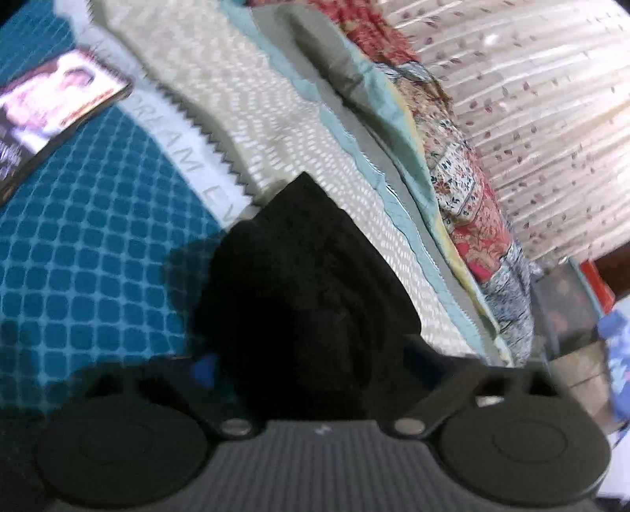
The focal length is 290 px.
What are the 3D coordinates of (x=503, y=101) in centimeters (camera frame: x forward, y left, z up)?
(99.3, -83.3, 78.8)

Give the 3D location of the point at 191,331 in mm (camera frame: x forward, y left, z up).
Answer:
(126, 61, -28)

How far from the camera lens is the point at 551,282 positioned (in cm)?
129.7

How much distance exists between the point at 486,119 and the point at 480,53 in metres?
0.328

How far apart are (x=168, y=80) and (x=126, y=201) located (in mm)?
138

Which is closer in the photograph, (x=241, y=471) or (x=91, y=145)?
(x=241, y=471)

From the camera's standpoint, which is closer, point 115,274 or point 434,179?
point 115,274

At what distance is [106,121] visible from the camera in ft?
0.418

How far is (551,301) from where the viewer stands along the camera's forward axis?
1.212 m

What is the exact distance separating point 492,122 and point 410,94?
704mm

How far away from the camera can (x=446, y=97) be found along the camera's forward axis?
0.810 meters

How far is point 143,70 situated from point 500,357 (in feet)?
3.589

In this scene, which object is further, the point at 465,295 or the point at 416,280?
the point at 465,295

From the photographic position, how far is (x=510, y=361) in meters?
0.875

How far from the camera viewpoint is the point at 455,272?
68.0 centimetres

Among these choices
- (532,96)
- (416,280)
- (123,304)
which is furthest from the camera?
(532,96)

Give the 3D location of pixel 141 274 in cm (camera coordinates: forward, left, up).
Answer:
(11.9, 8.4, -0.1)

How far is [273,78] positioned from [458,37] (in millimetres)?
1122

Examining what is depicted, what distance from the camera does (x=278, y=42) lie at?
1.436 feet

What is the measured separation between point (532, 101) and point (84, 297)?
160.4 centimetres

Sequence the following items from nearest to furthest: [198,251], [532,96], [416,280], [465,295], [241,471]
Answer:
[241,471], [198,251], [416,280], [465,295], [532,96]

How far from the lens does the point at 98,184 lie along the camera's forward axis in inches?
4.47

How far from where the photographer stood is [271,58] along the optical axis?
1.250ft
